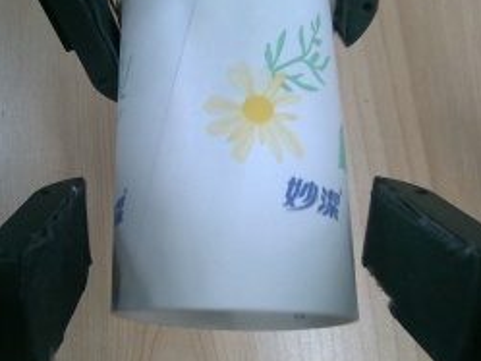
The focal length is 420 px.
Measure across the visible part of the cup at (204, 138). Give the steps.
Real span ≈ 5.3 cm
Edge pixels: (116, 138), (344, 138)
Apparent span = 344 - 116 = 228 px
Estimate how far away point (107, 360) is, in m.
0.183
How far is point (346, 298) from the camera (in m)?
0.090
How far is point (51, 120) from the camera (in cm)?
19.8
